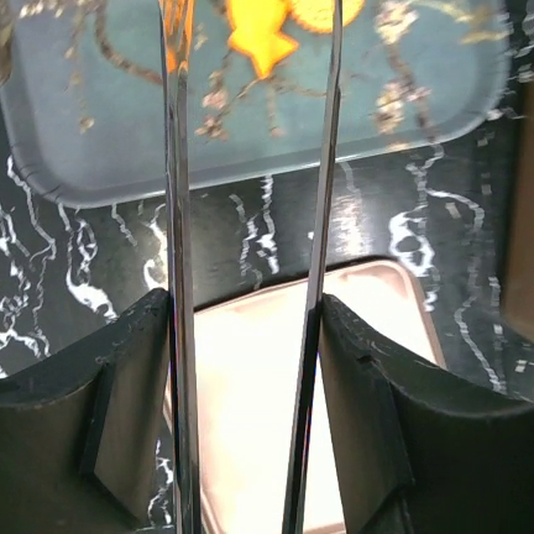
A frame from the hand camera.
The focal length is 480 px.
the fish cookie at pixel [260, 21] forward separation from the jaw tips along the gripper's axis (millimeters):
201
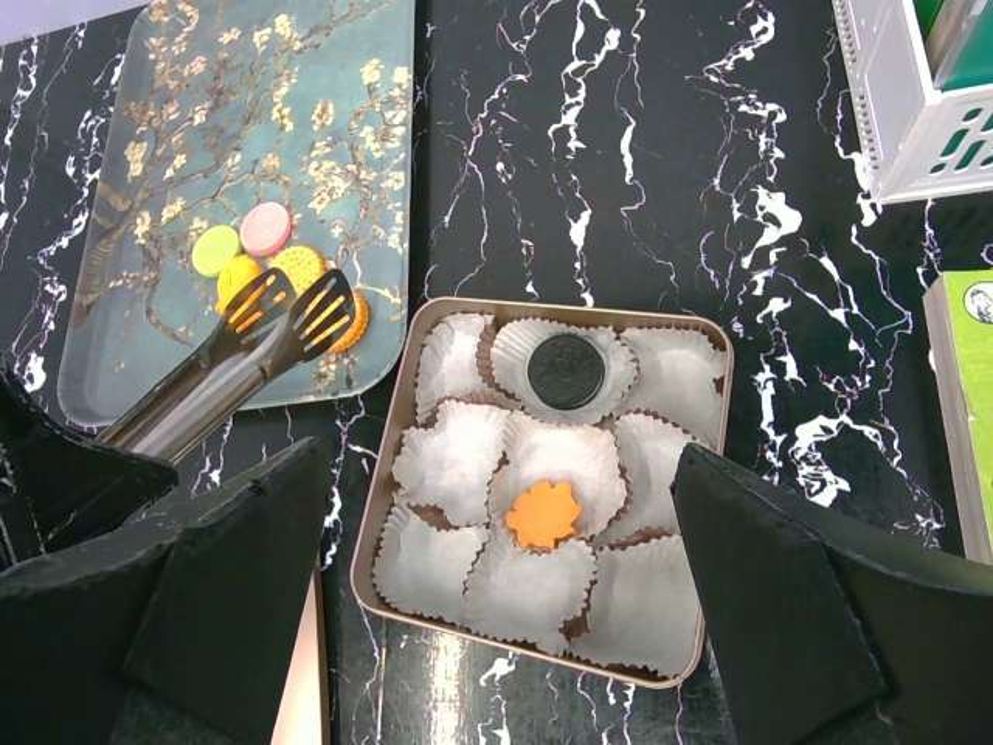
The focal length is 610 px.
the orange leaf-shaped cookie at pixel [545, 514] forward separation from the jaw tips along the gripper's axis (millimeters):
82
